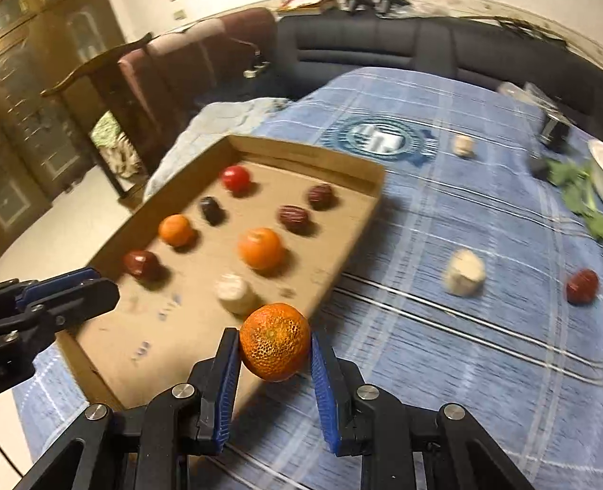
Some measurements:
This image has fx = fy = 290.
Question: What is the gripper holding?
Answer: a small orange citrus fruit

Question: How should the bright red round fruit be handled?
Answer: grip gently to avoid crushing it

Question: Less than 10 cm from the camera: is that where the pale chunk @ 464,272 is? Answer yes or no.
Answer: no

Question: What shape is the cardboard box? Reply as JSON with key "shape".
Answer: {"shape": "rectangular"}

